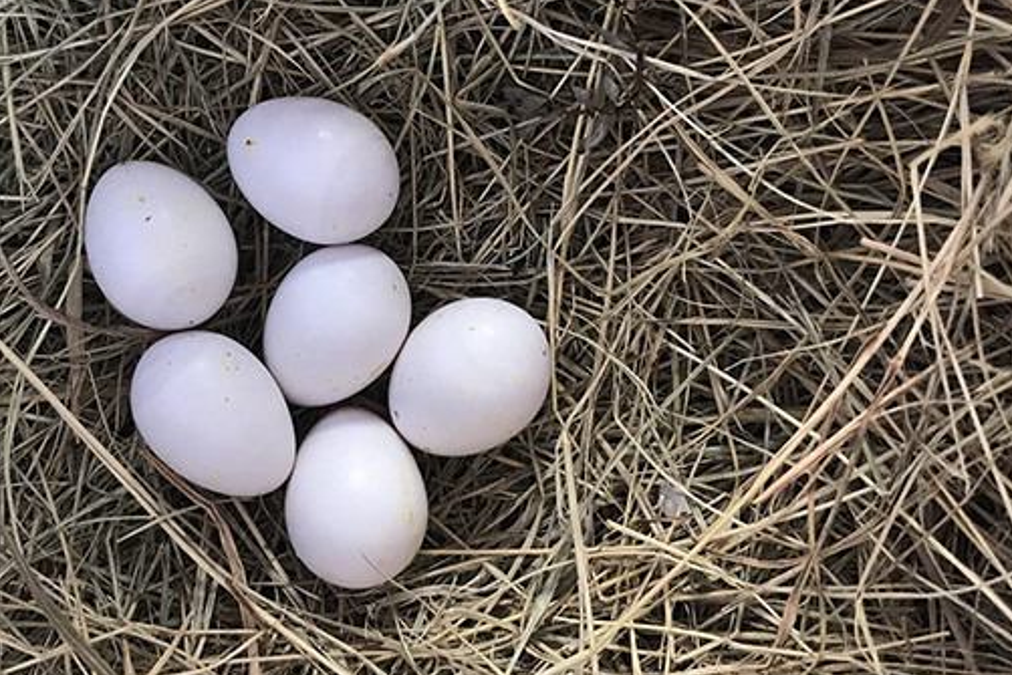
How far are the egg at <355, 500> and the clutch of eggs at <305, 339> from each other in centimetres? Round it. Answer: 5 cm
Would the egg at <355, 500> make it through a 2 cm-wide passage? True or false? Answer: false
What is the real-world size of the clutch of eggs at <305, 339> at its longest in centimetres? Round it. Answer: 14 cm
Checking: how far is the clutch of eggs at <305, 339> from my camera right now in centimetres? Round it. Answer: 45 cm
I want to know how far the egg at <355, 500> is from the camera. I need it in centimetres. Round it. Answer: 44 cm
